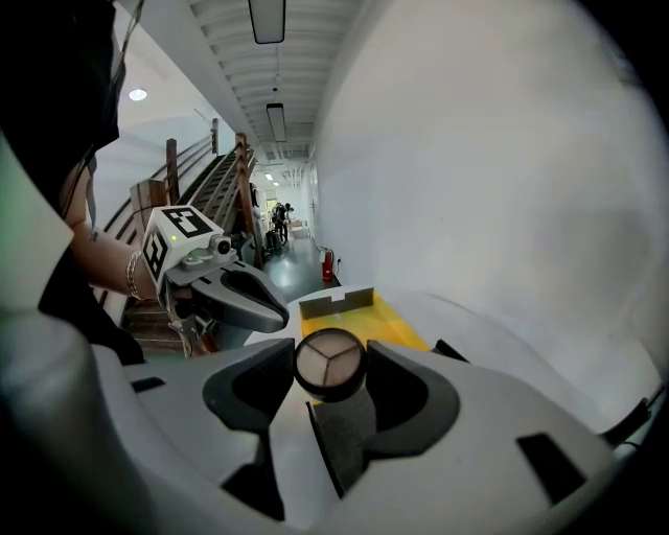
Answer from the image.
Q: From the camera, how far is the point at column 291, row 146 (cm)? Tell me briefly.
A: In this image, the depth of the point at column 291, row 146 is roughly 318.3 cm.
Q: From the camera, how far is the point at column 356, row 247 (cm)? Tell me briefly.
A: In this image, the depth of the point at column 356, row 247 is roughly 119.4 cm.
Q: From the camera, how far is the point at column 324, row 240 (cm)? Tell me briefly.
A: In this image, the depth of the point at column 324, row 240 is roughly 253.5 cm.
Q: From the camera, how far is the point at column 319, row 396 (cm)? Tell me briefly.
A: In this image, the depth of the point at column 319, row 396 is roughly 8.0 cm.
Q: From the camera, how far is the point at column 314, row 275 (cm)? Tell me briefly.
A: In this image, the depth of the point at column 314, row 275 is roughly 234.9 cm.
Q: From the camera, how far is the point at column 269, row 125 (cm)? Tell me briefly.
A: In this image, the depth of the point at column 269, row 125 is roughly 227.2 cm.
